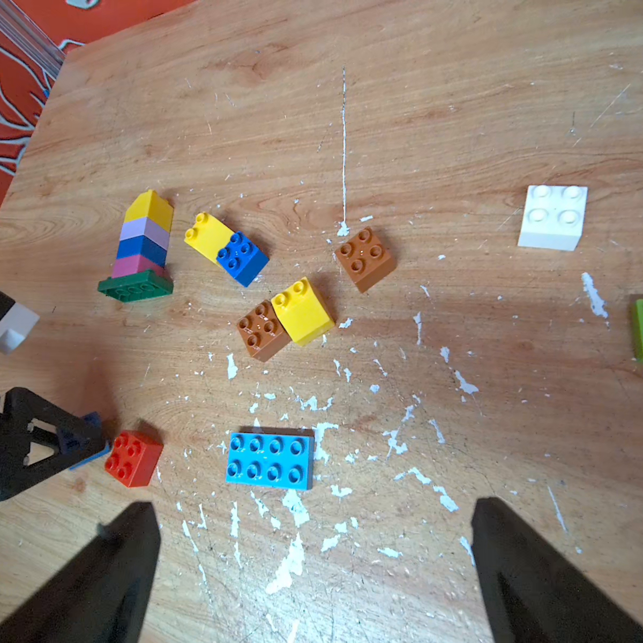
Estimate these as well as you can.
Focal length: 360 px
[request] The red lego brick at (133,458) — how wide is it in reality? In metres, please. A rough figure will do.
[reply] ~0.04 m
